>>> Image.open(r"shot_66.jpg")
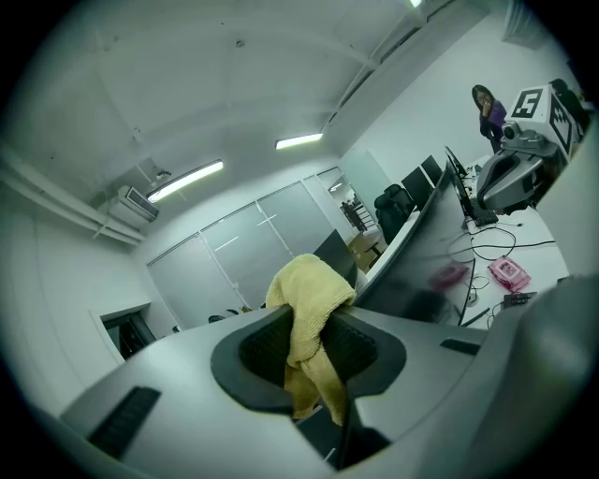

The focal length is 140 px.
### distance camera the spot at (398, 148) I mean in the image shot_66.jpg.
2.55 m

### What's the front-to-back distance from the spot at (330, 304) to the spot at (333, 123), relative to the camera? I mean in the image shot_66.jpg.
3.30 m

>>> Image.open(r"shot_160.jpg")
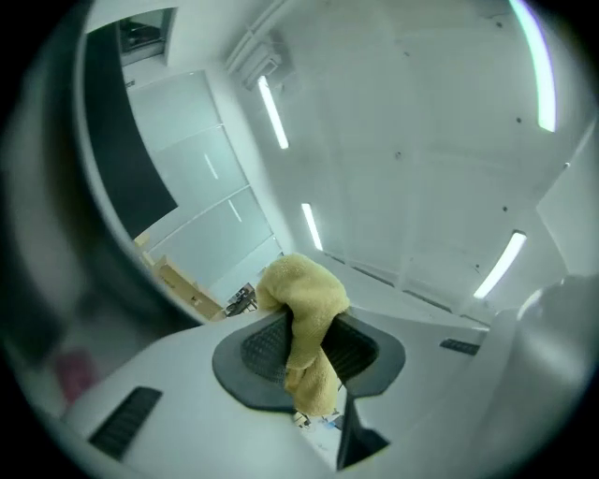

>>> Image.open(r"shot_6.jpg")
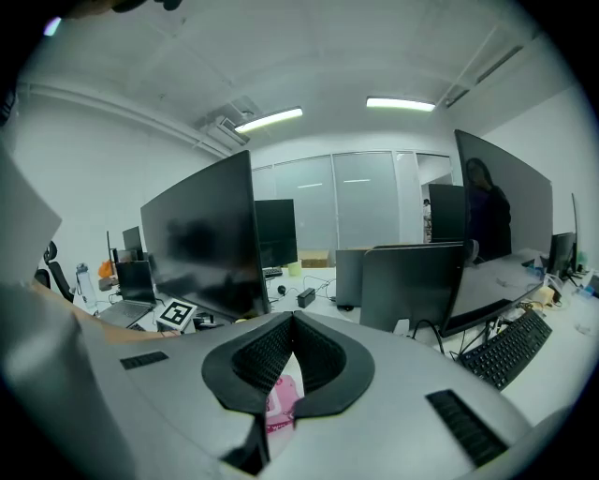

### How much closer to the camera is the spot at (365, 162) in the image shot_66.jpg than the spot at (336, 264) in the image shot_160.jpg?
0.89 m

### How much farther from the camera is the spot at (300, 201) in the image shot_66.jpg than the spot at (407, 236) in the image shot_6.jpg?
0.74 m

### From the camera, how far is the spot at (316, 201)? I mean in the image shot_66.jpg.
3.23 m

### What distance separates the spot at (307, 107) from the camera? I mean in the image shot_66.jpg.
2.41 m

